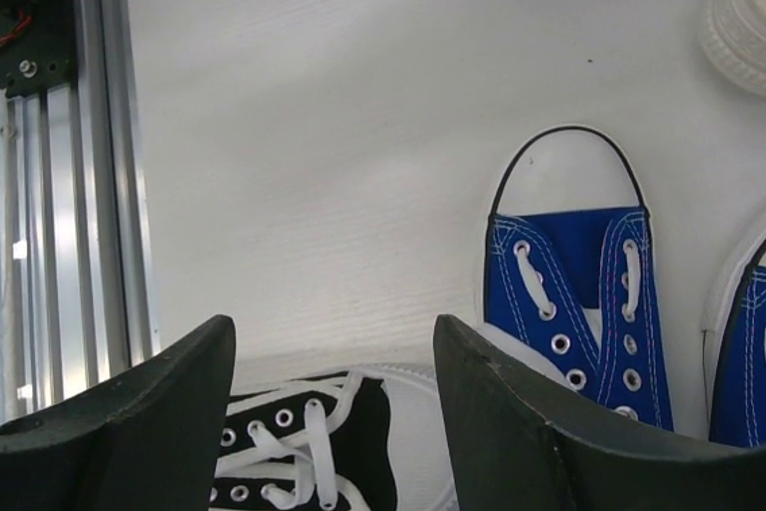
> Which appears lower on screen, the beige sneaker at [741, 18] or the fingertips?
the fingertips
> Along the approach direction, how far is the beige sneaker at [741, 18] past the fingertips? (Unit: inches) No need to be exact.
6
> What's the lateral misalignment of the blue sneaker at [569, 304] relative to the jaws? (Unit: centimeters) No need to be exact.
right: 11
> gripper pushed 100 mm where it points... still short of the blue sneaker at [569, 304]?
no
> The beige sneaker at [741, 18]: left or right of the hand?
right
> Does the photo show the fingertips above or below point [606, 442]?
above
